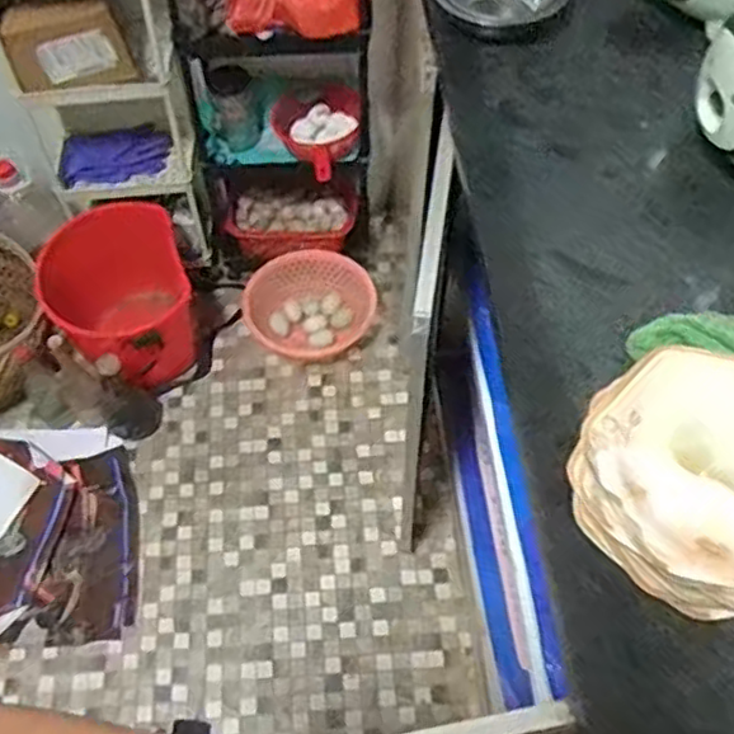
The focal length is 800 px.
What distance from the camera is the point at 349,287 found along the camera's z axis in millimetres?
1721

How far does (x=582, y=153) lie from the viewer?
90.0 centimetres

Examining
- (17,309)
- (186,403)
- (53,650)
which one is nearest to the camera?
(53,650)

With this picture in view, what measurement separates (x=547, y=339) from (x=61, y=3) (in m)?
0.967

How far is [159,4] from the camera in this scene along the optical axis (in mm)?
1299

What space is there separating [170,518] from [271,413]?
0.969 ft

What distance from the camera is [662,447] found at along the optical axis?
0.623 metres

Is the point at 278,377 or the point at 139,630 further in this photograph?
the point at 278,377

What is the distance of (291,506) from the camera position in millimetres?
1507

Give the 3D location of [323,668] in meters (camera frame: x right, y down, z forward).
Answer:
(-0.075, 0.515, 1.336)

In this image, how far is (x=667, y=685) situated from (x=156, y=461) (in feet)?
3.790

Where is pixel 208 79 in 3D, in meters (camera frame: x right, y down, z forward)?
(-0.289, -0.522, 1.459)

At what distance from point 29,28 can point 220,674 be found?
1106 millimetres

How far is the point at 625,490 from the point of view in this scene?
0.589m

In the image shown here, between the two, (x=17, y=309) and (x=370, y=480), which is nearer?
(x=370, y=480)

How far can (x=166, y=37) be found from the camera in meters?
1.368

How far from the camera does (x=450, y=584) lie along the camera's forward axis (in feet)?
4.682

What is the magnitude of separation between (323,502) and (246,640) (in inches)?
11.62

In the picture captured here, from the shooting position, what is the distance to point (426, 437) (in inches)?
59.17

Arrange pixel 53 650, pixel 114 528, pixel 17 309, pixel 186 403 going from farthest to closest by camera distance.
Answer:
1. pixel 17 309
2. pixel 186 403
3. pixel 114 528
4. pixel 53 650

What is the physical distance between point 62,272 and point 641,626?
4.643 ft

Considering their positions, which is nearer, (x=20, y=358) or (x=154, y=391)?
(x=20, y=358)

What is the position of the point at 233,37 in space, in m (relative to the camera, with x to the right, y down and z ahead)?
(-0.224, -0.547, 1.342)
